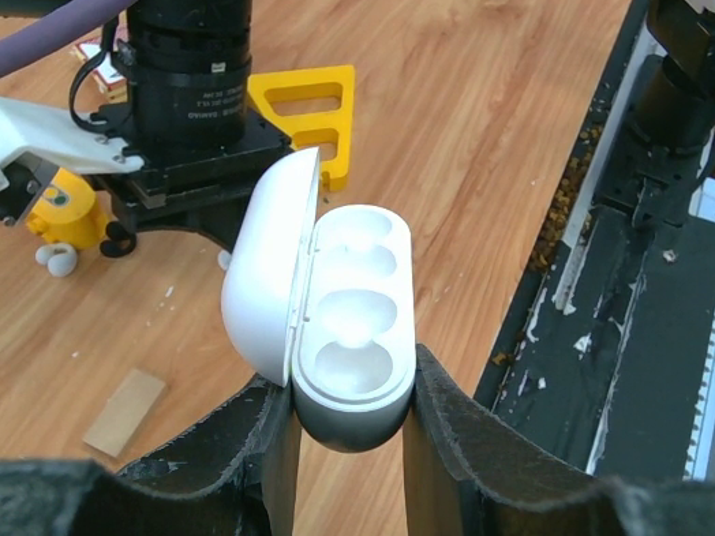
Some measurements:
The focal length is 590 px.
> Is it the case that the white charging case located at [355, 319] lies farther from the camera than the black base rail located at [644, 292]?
no
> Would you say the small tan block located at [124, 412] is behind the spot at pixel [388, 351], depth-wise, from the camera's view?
yes
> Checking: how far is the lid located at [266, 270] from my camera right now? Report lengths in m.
~0.107 m
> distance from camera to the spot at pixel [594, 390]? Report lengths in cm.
~37.7 cm
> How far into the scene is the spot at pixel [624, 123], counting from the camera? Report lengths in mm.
~506 mm
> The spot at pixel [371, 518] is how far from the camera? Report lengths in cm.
~32.8 cm
